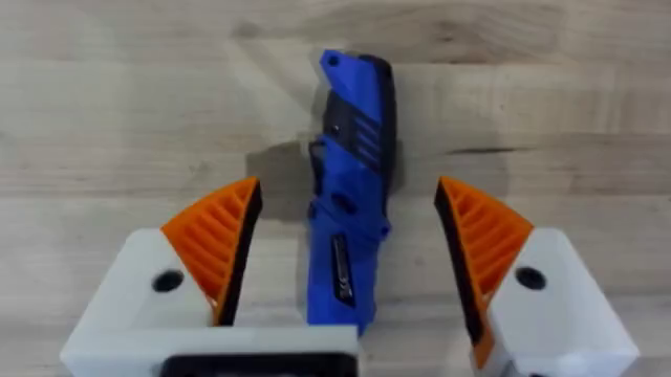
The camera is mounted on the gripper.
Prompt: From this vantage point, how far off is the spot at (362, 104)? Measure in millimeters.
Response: Roughly 231 mm.

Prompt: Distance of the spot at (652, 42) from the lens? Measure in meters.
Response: Roughly 0.273 m.

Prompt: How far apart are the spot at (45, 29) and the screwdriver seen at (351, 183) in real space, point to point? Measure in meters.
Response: Roughly 0.222 m.

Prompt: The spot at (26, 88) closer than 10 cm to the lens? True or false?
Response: False.

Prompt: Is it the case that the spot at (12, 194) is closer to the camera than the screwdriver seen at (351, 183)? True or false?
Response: False.

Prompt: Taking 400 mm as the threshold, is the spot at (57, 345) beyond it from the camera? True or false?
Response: False.

